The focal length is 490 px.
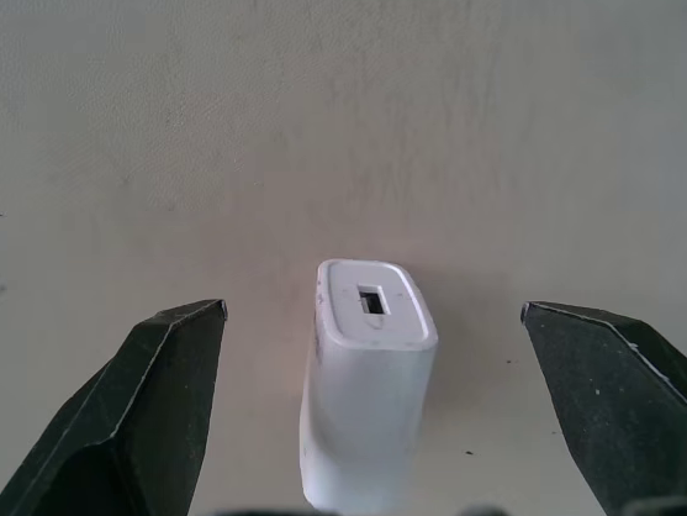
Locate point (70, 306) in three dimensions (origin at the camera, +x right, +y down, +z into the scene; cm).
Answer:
(-7.3, 1.3, 12.8)

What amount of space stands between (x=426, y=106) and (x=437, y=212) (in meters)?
0.027

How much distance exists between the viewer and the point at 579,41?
0.113m

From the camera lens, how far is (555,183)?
0.414 ft

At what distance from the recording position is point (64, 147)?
0.114 metres

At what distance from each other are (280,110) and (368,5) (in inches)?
1.16

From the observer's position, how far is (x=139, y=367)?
0.067 meters

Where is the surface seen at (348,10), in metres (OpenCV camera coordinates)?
(0.001, -0.054, 0.107)

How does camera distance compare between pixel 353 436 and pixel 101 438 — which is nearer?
pixel 101 438

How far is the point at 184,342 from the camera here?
0.079 meters

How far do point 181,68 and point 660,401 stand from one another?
10.9 centimetres

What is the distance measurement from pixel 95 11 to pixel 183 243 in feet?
0.176

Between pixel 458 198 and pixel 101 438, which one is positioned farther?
pixel 458 198

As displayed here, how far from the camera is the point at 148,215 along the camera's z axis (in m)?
0.119

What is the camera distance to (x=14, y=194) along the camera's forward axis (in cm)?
11.7

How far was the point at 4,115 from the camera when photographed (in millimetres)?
109
